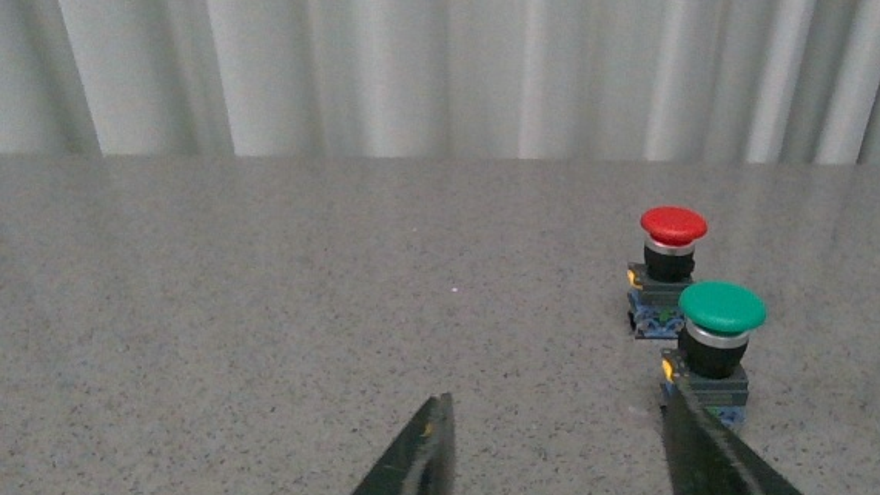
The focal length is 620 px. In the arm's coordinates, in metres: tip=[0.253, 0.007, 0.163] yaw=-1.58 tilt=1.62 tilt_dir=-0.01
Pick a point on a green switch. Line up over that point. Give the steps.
Green switch: pixel (715, 347)
Going straight down, the gripper lands: below the image
Error right in the image: about 0.093 m
Error up in the image: about 0.151 m
Image right, in the arm's axes = (cos(yaw), sin(yaw)) = (cos(-1.58), sin(-1.58)) = (-0.009, -1.000)
Image up, in the arm's axes = (-sin(yaw), cos(yaw)) = (1.000, -0.009)
Move = error right * image right + error up * image up = 0.093 * (-0.009, -1.000) + 0.151 * (1.000, -0.009) = (0.150, -0.094) m
Target = tip + move = (0.253, 0.007) + (0.150, -0.094) = (0.403, -0.087) m
Distance to move = sqrt(0.150^2 + (-0.094)^2) = 0.177 m
Lined up to begin with (within 0.02 m)? 0.177 >= 0.02, so no
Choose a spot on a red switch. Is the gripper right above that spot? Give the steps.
Red switch: pixel (665, 267)
Going straight down, the gripper lands: below the image
Error right in the image: about 0.093 m
Error up in the image: about 0.241 m
Image right, in the arm's axes = (cos(yaw), sin(yaw)) = (cos(-1.58), sin(-1.58)) = (-0.009, -1.000)
Image up, in the arm's axes = (-sin(yaw), cos(yaw)) = (1.000, -0.009)
Move = error right * image right + error up * image up = 0.093 * (-0.009, -1.000) + 0.241 * (1.000, -0.009) = (0.240, -0.095) m
Target = tip + move = (0.253, 0.007) + (0.240, -0.095) = (0.493, -0.088) m
Distance to move = sqrt(0.240^2 + (-0.095)^2) = 0.258 m
Lined up (within 0.02 m)? 0.258 >= 0.02, so no
